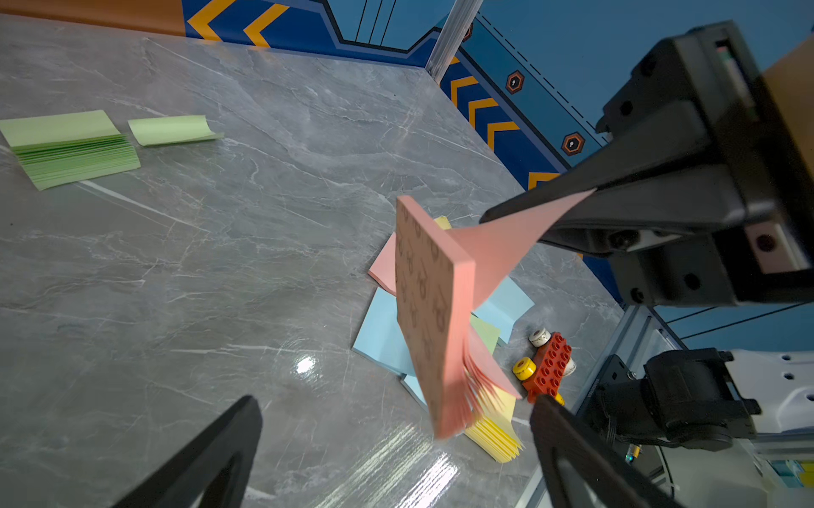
I'd like to know the vertical offset, gripper frame, from my fingers' line to the thin green page at pixel (168, 129). (Unit: centimeters) No need to be exact.
Up: 6 centimeters.
Whether the thin green page at pixel (168, 129) is to the gripper's right. (Y/N)
N.
The thin green page at pixel (168, 129) — how far ahead of the fingertips along the approach axis? (Unit: centimeters) No need to be exact.
Around 29 centimeters.
